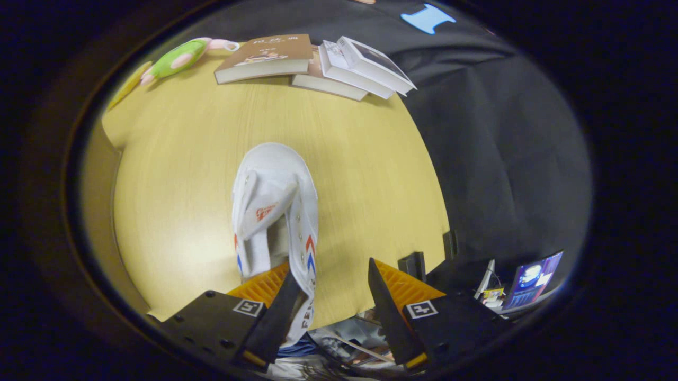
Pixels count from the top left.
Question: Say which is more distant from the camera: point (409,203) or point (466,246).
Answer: point (466,246)

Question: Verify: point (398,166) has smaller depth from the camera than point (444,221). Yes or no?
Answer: yes

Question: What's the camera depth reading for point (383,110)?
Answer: 383 mm

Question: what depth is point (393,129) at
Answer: 374 mm

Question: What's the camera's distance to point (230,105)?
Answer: 194 mm

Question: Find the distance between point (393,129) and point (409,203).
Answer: 205 mm

